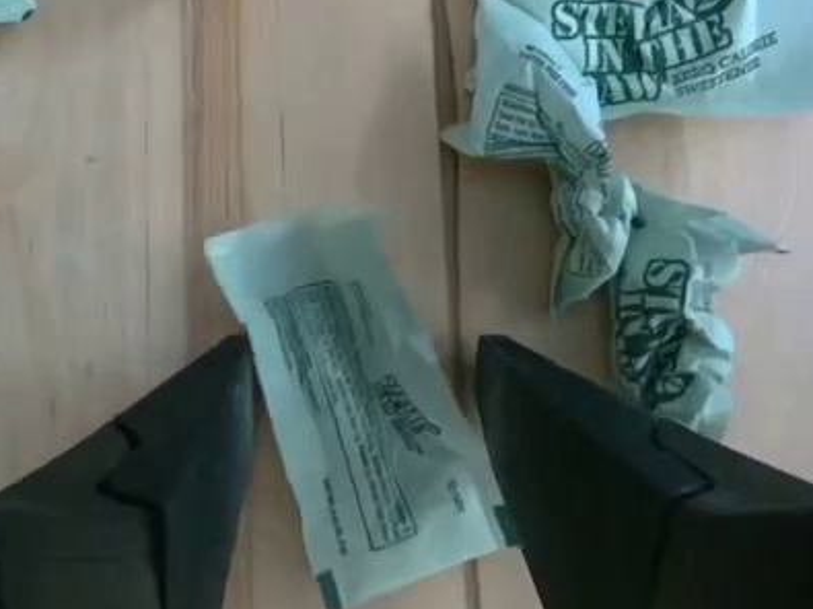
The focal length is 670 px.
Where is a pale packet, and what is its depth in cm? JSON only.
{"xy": [536, 114], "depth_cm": 10.0}
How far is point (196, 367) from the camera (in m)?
0.091
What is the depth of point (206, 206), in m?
0.112
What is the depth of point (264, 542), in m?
0.107
